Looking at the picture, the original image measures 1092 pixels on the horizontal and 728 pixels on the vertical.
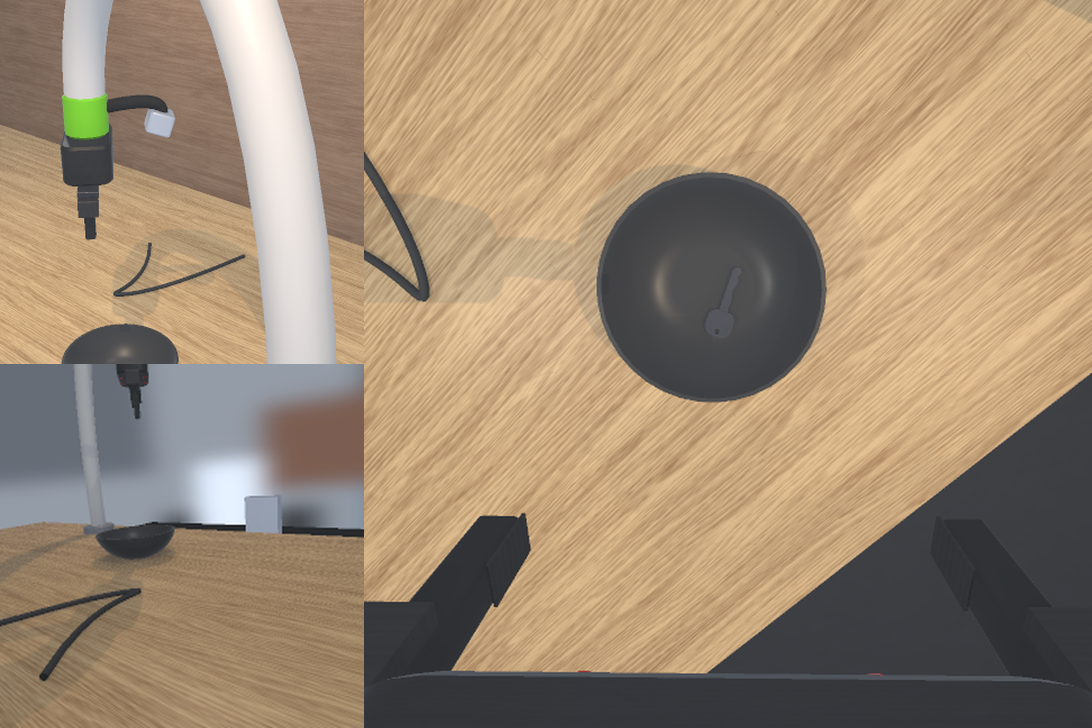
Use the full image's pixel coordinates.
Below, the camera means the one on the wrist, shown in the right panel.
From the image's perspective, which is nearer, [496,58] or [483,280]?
[496,58]

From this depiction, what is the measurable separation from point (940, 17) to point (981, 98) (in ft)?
0.187

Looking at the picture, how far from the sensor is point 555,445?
38.7 centimetres

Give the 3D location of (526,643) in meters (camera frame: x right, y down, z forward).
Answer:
(-0.192, 0.266, 0.446)

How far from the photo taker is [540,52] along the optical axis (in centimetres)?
30.6

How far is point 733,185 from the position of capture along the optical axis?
0.965 ft

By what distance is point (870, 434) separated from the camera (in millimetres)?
385

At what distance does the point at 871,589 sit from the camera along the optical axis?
4.568 ft

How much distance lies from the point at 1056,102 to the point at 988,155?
52mm

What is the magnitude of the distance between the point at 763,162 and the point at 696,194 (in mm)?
58

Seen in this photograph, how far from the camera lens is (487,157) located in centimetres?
32.4

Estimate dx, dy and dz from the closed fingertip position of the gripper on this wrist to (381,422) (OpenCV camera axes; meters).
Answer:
(-0.280, 0.007, 0.268)

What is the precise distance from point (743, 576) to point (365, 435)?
33.9cm

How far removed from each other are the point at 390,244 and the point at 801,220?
294 mm

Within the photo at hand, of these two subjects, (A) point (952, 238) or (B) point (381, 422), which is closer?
(A) point (952, 238)

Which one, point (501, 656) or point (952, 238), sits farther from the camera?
point (501, 656)

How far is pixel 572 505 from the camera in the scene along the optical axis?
403 mm

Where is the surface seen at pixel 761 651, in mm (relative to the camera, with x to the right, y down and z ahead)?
(103, 892, 1458)

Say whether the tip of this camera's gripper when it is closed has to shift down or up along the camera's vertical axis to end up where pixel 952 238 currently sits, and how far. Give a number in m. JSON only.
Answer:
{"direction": "up", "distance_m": 0.131}

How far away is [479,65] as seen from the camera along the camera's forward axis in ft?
1.010

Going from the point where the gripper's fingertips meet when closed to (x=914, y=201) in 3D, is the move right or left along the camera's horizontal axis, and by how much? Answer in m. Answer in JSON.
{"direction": "right", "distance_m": 0.132}

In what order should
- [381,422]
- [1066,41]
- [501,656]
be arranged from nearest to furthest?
[1066,41], [381,422], [501,656]

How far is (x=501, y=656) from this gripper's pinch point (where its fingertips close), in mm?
469

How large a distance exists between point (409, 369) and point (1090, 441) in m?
1.520

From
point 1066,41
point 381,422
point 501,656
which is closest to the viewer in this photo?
point 1066,41

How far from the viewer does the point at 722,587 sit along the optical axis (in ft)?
1.405

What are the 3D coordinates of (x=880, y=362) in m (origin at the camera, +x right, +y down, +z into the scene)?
(0.119, -0.001, 0.368)
